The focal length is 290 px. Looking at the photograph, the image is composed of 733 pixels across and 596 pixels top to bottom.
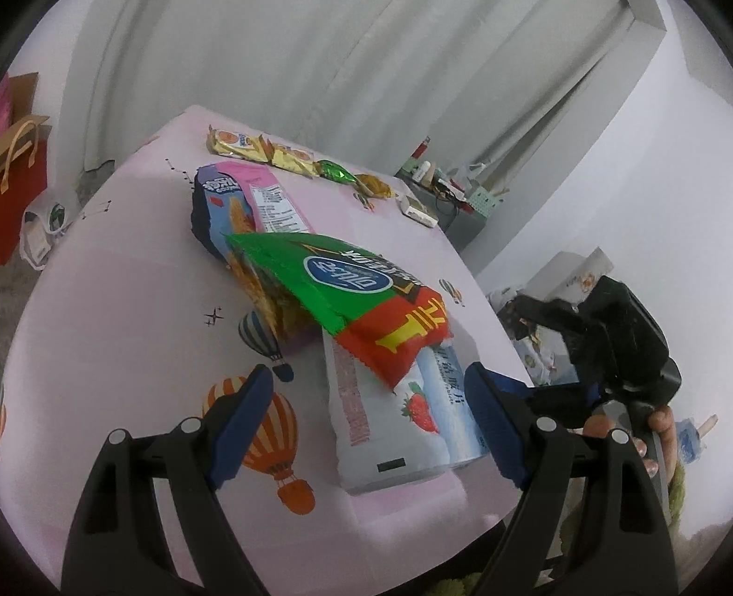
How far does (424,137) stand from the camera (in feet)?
3.517

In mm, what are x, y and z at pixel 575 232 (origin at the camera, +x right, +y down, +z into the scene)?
(1403, -431, 1508)

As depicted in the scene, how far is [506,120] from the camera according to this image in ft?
3.929

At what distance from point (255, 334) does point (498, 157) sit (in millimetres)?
1671

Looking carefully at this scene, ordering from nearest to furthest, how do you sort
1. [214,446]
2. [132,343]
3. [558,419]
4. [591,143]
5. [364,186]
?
[214,446], [132,343], [558,419], [364,186], [591,143]

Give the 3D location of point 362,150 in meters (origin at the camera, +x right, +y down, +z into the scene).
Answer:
(-0.017, -0.600, 1.062)

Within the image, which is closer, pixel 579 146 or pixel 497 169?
pixel 579 146

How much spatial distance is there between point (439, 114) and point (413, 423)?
4.012 feet

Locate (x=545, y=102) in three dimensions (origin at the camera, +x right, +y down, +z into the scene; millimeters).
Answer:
(1016, -1106, 1095)

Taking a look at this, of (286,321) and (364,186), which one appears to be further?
(364,186)

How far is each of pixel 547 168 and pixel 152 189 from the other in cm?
168.0

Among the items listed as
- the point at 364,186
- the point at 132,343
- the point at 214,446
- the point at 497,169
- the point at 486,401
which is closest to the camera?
the point at 214,446

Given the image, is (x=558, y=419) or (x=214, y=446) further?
(x=558, y=419)

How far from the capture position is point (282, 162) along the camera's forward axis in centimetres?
40.4

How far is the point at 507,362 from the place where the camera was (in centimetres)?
38.1

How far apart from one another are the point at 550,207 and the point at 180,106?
1775mm

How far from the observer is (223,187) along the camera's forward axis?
0.234 metres

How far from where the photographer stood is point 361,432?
0.140 m

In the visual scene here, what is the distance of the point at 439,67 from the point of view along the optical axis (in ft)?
2.722

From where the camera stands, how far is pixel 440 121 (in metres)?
1.138

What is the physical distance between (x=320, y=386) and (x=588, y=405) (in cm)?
22.6

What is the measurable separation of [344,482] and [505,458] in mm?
97

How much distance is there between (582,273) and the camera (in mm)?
1330
